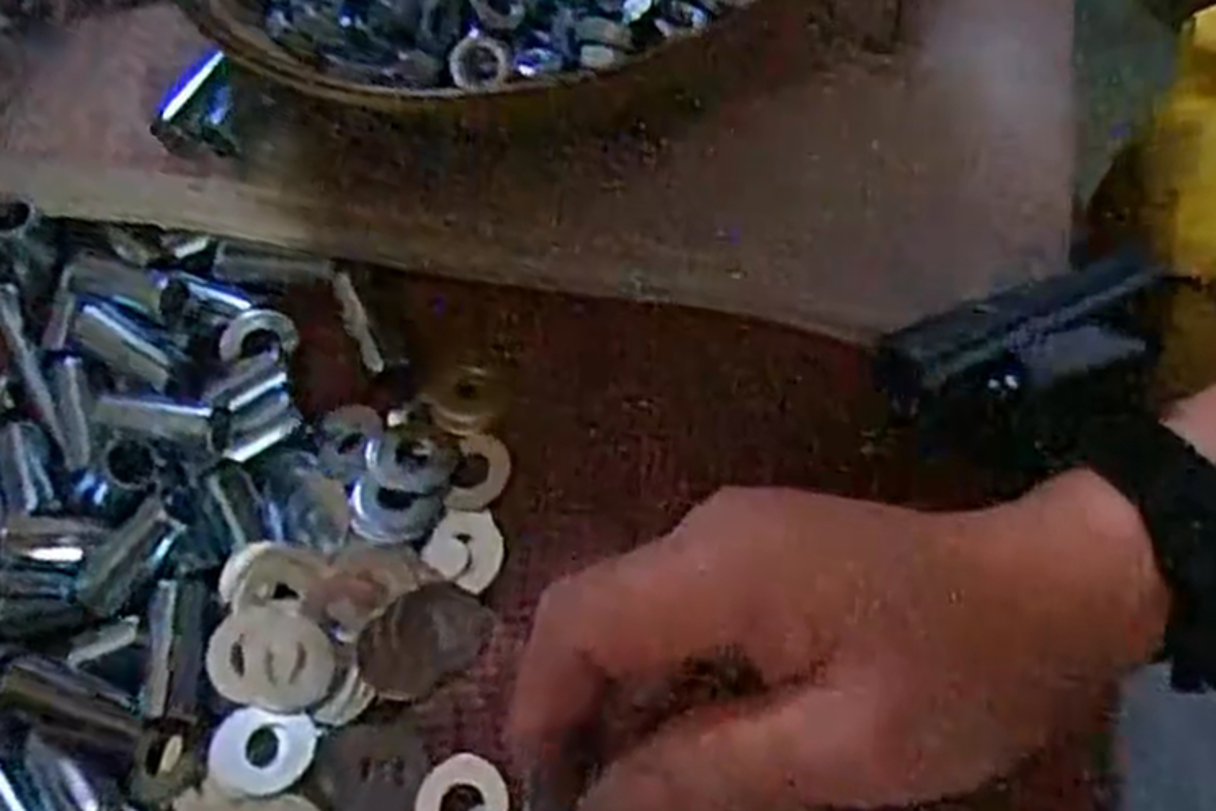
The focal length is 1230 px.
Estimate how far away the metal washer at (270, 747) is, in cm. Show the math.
Endpoints: (207, 750), (316, 750)
Actual span ≈ 2.5 cm
Apparent span = 316 - 207 = 109 px
Distance from the camera = focal length × actual span / apparent span = 1230 × 2.5 / 109 = 28.2 cm
